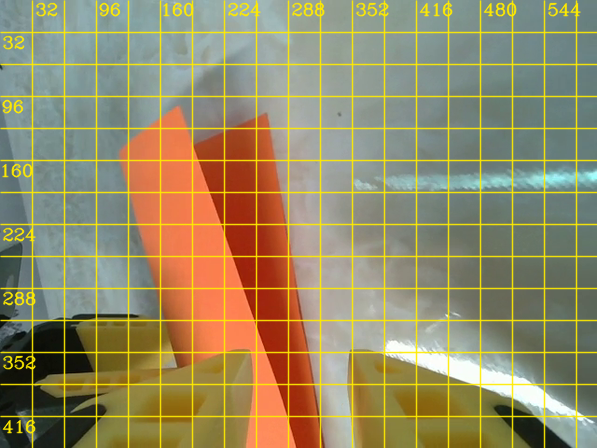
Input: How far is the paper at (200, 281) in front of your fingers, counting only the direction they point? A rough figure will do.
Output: 67 mm
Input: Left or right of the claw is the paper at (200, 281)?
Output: left
